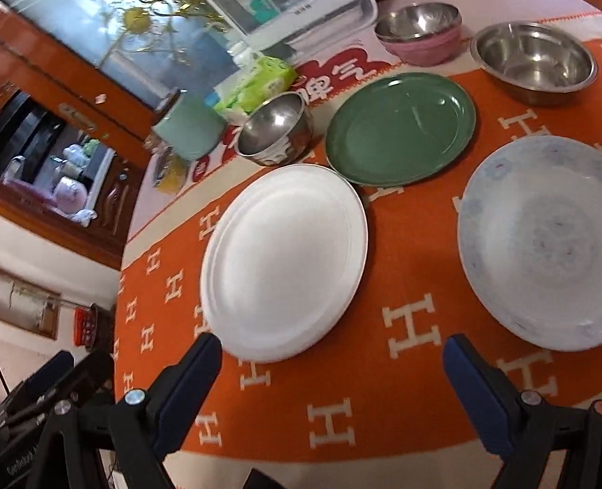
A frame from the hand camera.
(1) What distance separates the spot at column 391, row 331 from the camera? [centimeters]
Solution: 22.7
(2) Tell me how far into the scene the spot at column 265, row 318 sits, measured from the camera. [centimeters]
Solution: 30.3
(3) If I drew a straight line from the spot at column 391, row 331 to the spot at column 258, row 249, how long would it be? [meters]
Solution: 0.188
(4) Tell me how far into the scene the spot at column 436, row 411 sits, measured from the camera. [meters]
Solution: 0.180
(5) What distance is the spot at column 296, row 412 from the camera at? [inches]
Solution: 9.7
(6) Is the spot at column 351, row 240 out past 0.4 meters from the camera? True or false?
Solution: false
